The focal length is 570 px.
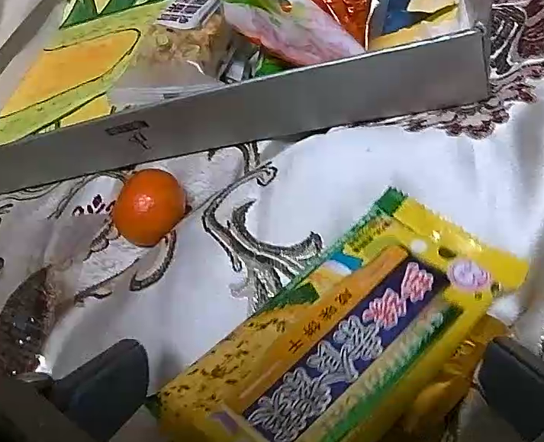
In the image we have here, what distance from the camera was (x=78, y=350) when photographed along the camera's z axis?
196mm

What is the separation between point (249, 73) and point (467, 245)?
0.469ft

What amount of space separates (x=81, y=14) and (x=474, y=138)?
1.314ft

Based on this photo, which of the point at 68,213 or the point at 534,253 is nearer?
the point at 534,253

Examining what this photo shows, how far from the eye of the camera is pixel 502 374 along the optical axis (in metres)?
0.117

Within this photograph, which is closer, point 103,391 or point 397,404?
point 103,391

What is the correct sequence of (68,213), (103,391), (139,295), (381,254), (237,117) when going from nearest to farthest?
(103,391) → (381,254) → (139,295) → (237,117) → (68,213)

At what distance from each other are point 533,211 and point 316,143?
9.6 centimetres

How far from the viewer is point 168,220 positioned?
24.0 centimetres

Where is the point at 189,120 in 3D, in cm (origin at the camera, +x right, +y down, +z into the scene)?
(-3.8, -4.6, 25.8)

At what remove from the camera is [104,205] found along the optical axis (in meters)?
0.283

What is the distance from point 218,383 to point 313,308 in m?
0.035

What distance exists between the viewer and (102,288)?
219 mm

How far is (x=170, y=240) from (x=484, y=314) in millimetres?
118

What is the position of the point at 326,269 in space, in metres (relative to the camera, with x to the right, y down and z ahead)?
(0.017, 0.015, 0.173)

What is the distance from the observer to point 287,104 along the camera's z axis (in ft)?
0.801

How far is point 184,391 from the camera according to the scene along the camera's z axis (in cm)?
15.3

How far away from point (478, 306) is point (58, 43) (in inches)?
16.97

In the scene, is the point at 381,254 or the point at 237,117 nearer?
the point at 381,254

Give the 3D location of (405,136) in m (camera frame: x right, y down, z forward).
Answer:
(0.050, -0.032, 0.211)

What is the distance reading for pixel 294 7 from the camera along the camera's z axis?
228 mm

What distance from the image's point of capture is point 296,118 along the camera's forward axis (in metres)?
0.249

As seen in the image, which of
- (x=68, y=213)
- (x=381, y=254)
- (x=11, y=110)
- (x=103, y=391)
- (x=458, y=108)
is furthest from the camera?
(x=11, y=110)
